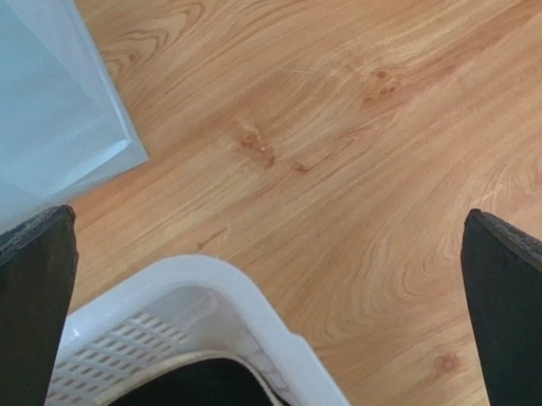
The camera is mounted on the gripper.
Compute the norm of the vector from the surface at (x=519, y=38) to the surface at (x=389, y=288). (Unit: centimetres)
17.9 cm
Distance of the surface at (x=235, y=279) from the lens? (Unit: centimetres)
31.1 cm
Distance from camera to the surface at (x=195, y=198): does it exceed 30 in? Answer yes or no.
no
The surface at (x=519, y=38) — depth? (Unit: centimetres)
43.0 cm
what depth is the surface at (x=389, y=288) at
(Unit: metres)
0.413 m
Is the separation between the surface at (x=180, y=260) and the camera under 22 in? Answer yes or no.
yes
